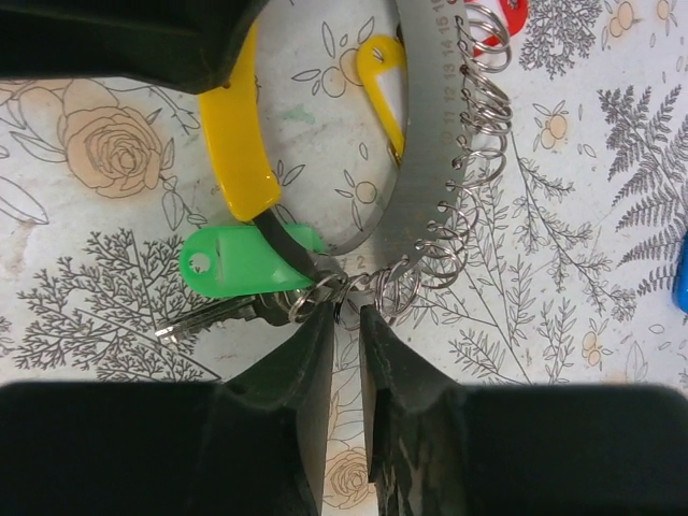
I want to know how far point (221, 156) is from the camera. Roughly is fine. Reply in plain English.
From the lens, point (221, 156) is about 0.13 metres away.
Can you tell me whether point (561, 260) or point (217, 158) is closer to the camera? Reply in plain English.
The nearer to the camera, of point (561, 260) and point (217, 158), is point (217, 158).
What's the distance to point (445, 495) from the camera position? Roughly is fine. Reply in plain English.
The image puts point (445, 495) at a depth of 0.03 metres.
